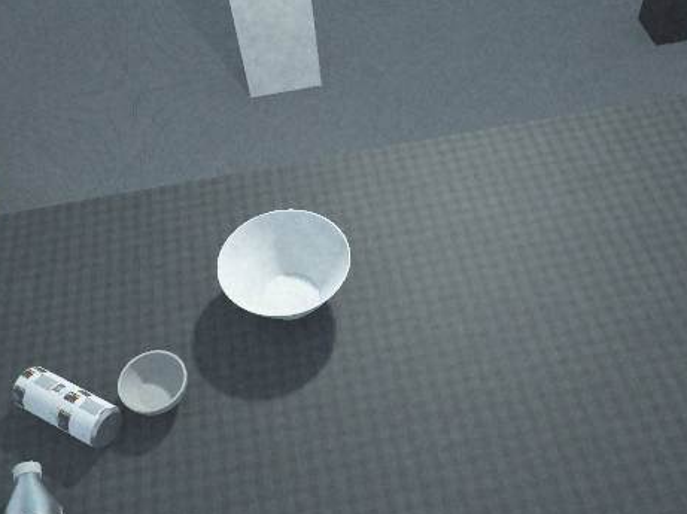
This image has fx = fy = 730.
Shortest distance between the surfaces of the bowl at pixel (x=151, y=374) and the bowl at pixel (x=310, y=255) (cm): 9.7 cm
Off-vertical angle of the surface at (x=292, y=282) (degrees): 90 deg
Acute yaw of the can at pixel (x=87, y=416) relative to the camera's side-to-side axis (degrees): 29 deg
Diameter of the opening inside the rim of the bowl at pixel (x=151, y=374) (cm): 7.9 cm
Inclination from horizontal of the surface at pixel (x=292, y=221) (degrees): 62 deg
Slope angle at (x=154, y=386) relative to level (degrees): 1 deg
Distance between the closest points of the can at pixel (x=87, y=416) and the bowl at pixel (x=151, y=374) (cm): 0.9 cm
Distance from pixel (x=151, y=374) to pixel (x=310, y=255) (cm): 26.2 cm
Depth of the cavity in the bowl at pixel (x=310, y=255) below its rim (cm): 7.7 cm
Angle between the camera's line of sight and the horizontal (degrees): 52 deg
